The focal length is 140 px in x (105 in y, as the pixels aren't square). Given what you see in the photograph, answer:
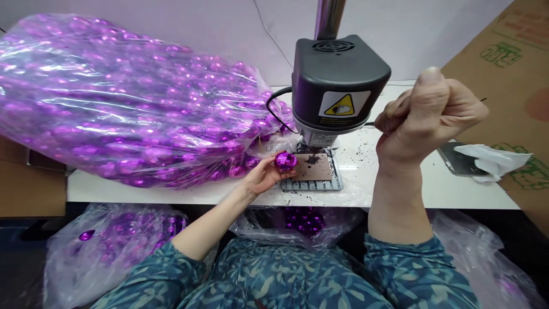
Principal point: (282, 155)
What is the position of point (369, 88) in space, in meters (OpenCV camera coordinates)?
(0.072, -0.073, 0.112)

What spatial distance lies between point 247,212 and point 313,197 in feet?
0.816

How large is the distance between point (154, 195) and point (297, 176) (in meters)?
0.446

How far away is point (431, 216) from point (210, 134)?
28.28 inches

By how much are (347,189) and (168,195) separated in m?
0.538

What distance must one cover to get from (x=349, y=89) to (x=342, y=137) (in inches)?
16.67

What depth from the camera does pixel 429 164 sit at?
0.425 m

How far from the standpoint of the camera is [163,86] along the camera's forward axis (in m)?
0.387

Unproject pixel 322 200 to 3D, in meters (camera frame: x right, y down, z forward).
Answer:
(0.110, 0.166, 0.375)

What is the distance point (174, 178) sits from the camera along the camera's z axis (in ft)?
1.023

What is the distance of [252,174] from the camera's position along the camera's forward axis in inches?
11.96

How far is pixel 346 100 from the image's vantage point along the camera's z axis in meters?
0.118

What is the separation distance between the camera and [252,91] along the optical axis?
43.0cm

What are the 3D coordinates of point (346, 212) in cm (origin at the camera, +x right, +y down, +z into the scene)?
(26.8, 31.6, 56.3)

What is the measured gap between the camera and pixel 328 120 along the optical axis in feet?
0.467

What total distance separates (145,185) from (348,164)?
54.2 centimetres

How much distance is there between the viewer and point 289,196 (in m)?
0.387

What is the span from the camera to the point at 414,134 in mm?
120
